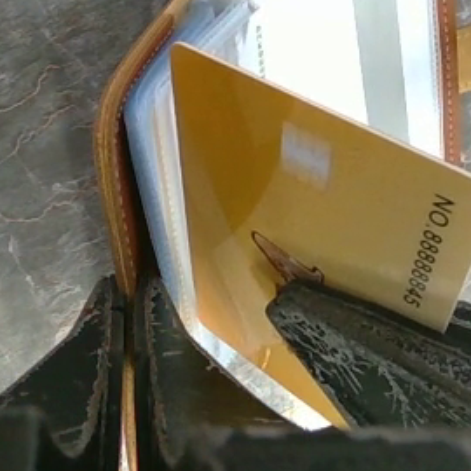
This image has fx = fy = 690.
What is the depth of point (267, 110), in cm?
10.5
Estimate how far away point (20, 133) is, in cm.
17.6
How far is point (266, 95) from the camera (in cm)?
10.3
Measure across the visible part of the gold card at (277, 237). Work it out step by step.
Real size ≈ 5.1 cm
Edges: (184, 195), (451, 315)
Size in the image = √((451 − 184)² + (315 − 195)²) = 293 px
